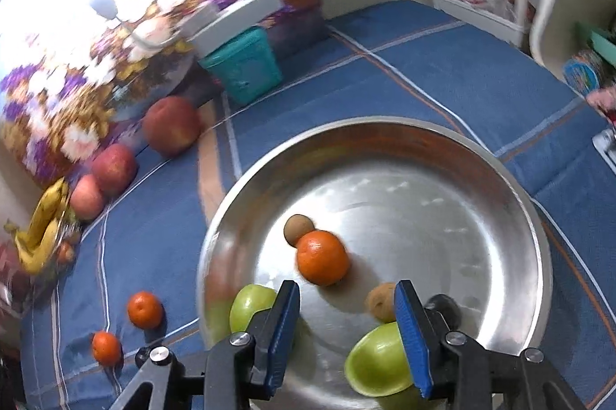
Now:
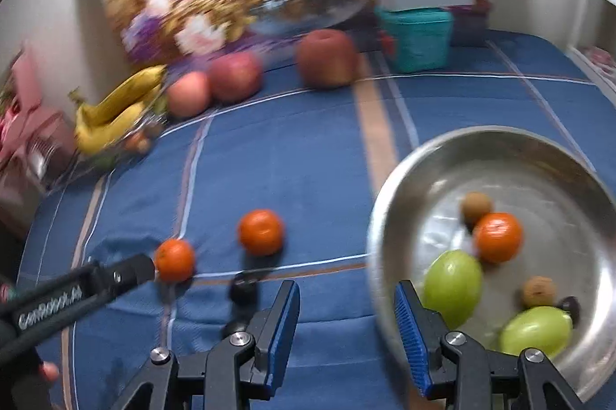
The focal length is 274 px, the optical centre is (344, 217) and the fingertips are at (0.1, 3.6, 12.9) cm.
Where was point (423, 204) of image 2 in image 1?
[246, 246]
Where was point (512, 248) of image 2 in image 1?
[337, 262]
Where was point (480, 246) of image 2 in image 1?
[301, 272]
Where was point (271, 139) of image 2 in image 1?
[142, 222]
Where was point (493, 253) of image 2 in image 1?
[318, 275]
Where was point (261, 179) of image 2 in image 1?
[142, 261]
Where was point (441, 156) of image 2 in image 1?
[252, 192]
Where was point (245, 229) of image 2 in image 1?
[130, 312]
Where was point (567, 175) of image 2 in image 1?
[413, 146]
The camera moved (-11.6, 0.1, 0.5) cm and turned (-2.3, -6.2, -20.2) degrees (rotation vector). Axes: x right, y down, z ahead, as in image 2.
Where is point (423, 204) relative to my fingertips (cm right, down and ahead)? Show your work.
Match in image 1: (246, 246)
Lens distortion: small
Without the rotation = (246, 246) rotated by (2.3, 6.2, 20.2) degrees = (276, 205)
Disparity in x = 276 − 423 = -147 px
Pixels from centre = 276 − 344 = -68 px
Depth = (focal length × move right − pixels from centre × move ahead) ÷ disparity = (274 × (-11.6) − (-68) × 0.5) ÷ (-147) = (-3178.4 − (-34)) ÷ (-147) = -3144.4 ÷ (-147) = 21.4 cm
Right of the camera ≈ 6.3 cm
Down from the camera ≈ -1.1 cm
From the fingertips = (right, down, depth) − fingertips = (6.3, -1.1, 21.4) − (0.1, 3.6, 12.9) = (6.2, -4.7, 8.5) cm
Would closing now pinch that exact spot? no
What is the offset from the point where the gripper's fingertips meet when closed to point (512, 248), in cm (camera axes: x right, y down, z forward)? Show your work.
Match in image 1: (337, 262)
Lens distortion: too large to triangulate
Depth by eye ≈ 16.3 cm
Right of the camera ≈ 11.7 cm
Down from the camera ≈ 2.1 cm
From the fingertips = (right, down, depth) − fingertips = (11.7, 2.1, 16.3) − (0.1, 3.6, 12.9) = (11.6, -1.5, 3.4) cm
Would closing now pinch that exact spot? no
